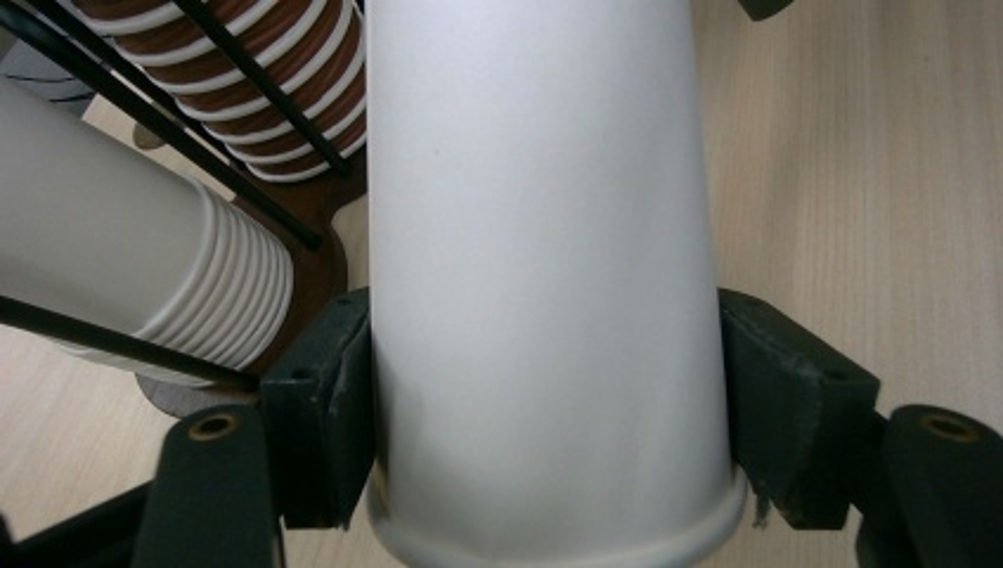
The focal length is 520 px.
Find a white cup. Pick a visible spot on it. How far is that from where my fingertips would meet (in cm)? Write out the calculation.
Where the fingertips would meet: pixel (544, 318), depth: about 11.4 cm
White cup: pixel (538, 273), depth: about 6.3 cm
Ahead = object depth - fingertip depth = 6.3 - 11.4 = -5.1 cm
Right of the fingertips: about -0.5 cm
Down from the fingertips: about -0.9 cm
Distance = sqrt(ahead^2 + right^2 + down^2) = sqrt((-5.1)^2 + (-0.5)^2 + (-0.9)^2) = 5.2 cm
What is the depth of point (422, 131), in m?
0.067
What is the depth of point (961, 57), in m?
0.188
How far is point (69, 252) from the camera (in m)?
0.142
